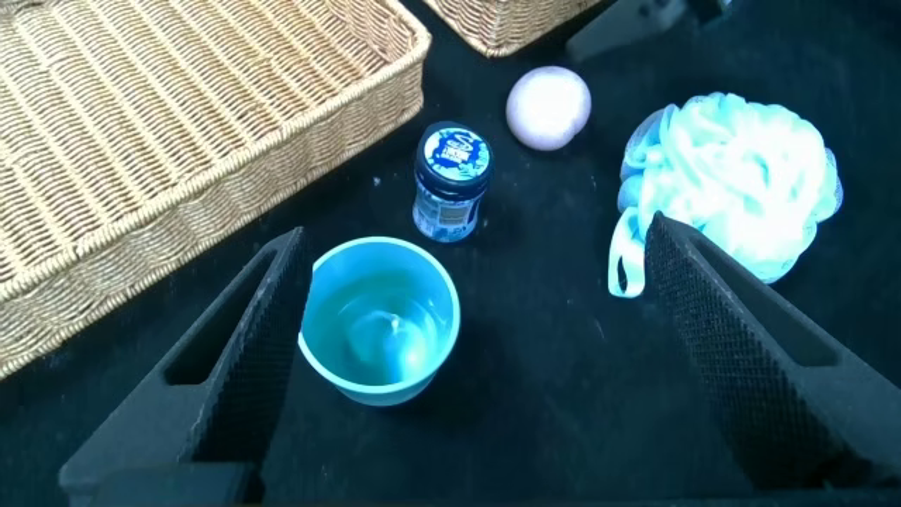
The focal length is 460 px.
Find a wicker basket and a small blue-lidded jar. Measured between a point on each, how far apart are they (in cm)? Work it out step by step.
Wicker basket: pixel (186, 104), depth ≈ 36.5 cm
Small blue-lidded jar: pixel (455, 157), depth ≈ 28.0 cm
Gap across the image ≈ 22.3 cm
Depth gap = 36.5 - 28.0 = 8.5 cm
Distance = √(gap across the image² + depth gap²) = √(22.3² + 8.5²) = 23.9 cm
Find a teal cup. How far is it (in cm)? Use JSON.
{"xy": [380, 328], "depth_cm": 30.4}
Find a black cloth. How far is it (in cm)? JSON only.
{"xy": [558, 414], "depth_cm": 29.5}
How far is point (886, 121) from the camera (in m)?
0.434
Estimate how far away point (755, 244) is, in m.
0.282
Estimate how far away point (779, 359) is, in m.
0.076
